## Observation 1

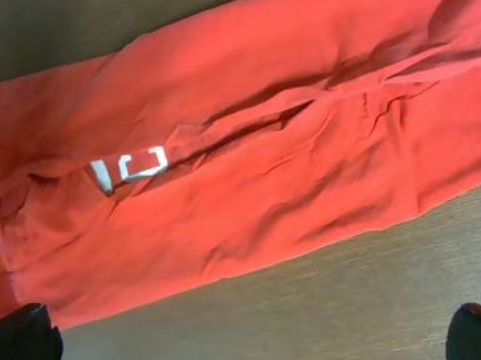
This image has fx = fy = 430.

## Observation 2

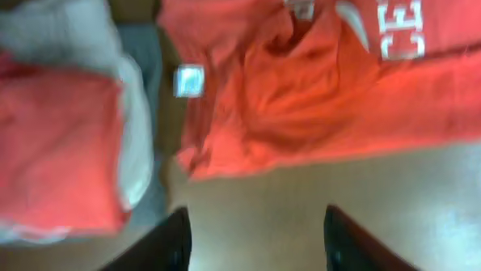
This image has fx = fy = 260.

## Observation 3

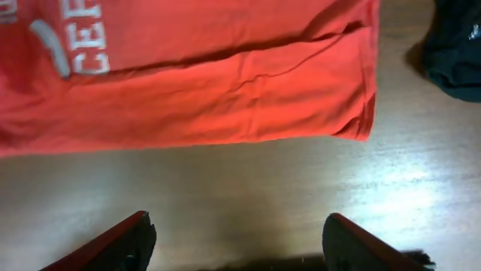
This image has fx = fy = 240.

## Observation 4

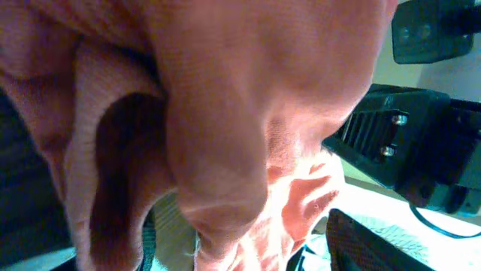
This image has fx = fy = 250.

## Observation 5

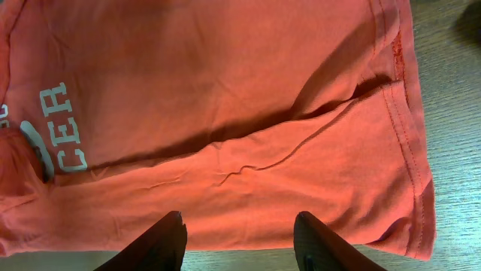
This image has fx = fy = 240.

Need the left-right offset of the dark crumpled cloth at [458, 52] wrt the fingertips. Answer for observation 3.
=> right 25.6 cm
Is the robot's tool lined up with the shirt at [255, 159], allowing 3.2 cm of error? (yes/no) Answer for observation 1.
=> no
